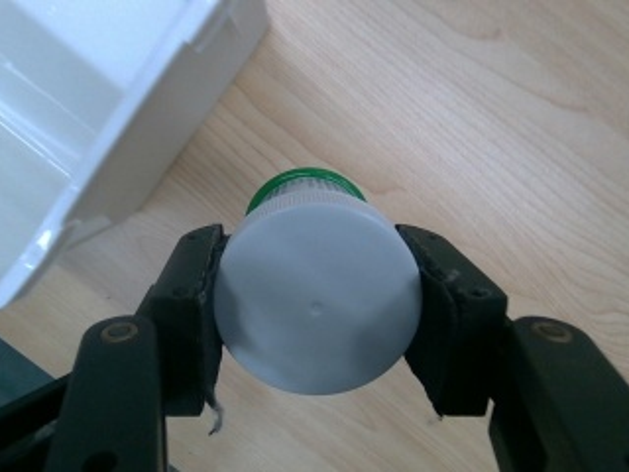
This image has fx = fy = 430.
- Let's figure out how wide the small white bottle seen at (x=317, y=286) is. In cm, please. Number only.
= 4.2
- Distance of the small white bottle seen at (x=317, y=286) from the lens (cm)? Number only.
= 8.2
